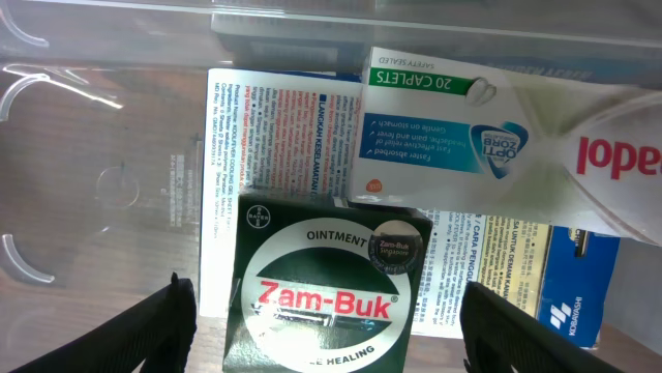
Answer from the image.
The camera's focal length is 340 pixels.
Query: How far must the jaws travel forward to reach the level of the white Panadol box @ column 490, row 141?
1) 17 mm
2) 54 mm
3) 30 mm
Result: 3
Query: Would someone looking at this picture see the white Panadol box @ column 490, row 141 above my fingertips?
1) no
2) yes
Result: 2
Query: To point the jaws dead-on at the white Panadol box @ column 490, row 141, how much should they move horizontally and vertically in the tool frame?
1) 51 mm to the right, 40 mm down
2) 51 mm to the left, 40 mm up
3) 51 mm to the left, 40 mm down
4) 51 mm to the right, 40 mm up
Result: 4
